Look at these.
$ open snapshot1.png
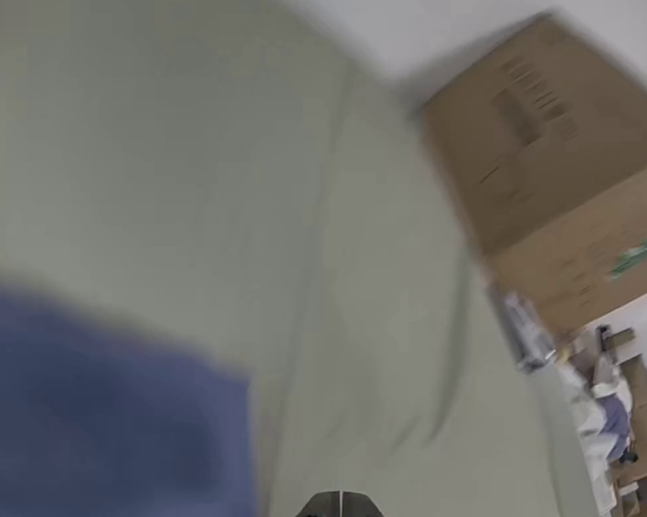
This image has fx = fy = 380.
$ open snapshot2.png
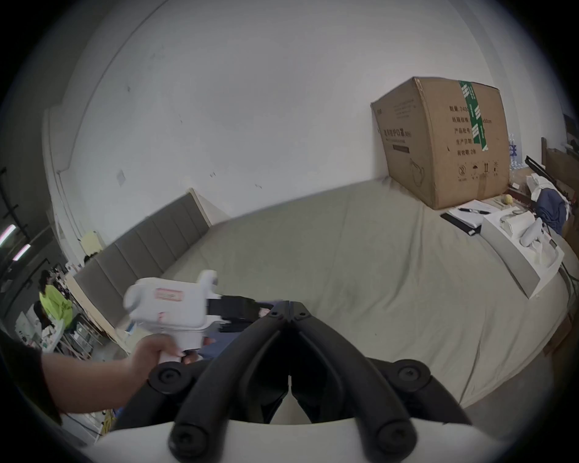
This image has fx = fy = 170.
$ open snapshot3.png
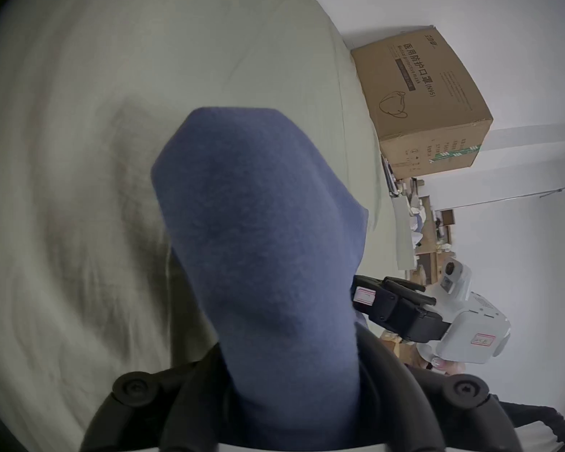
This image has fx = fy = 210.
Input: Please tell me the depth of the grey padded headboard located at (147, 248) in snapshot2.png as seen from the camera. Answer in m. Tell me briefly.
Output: Estimated at 0.846 m.
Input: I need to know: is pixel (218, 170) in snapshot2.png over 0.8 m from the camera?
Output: Yes.
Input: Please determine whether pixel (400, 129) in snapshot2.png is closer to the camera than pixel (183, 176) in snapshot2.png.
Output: Yes.
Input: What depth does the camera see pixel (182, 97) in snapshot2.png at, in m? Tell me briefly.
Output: Maybe 0.948 m.
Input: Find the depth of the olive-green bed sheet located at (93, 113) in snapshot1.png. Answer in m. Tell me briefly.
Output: Around 0.215 m.
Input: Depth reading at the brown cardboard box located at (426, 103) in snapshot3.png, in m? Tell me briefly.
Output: Maybe 0.566 m.
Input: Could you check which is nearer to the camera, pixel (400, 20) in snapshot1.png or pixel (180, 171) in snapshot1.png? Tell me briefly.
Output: Pixel (180, 171) in snapshot1.png is in front.
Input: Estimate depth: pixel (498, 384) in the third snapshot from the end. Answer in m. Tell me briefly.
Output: Roughly 0.455 m from the viewpoint.
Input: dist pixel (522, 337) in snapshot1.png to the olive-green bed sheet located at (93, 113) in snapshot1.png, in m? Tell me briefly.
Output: roughly 0.685 m
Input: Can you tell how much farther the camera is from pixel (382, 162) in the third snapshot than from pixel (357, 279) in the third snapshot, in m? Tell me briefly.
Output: That's about 0.485 m.
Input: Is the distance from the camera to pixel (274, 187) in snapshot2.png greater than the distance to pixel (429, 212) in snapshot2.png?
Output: Yes.
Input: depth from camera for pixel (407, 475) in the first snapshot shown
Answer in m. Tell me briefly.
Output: That's 0.250 m.
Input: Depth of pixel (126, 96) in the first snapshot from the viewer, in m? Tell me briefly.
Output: I'd estimate 0.243 m.
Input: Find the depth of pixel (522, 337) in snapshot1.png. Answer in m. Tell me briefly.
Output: Depth: 0.605 m.
